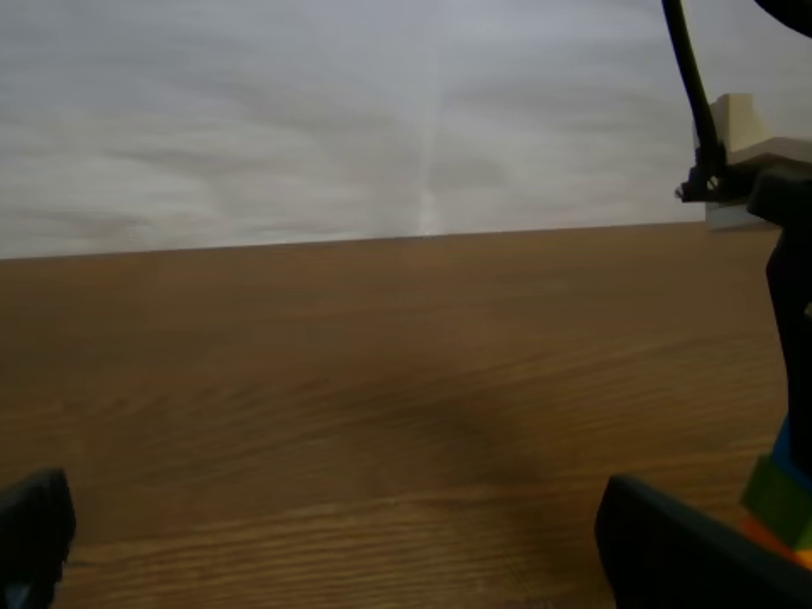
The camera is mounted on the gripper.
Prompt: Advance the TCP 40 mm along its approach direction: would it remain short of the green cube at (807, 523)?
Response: yes

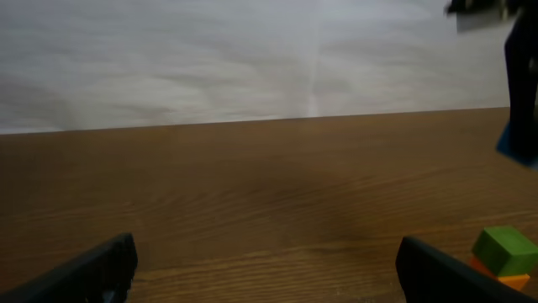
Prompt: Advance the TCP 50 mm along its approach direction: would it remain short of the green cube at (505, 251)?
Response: yes

